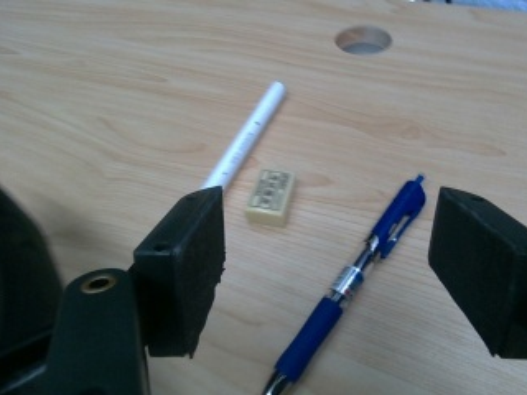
**The length of the small cream eraser is what?**
It measures roughly 3.3 centimetres.

**Quick check: how far is the small cream eraser at 270,199 from the white marker-like stick at 233,158?**
Roughly 4.4 centimetres.

**Does a 1 centimetre opening suffice to grasp the small cream eraser across its width?**
no

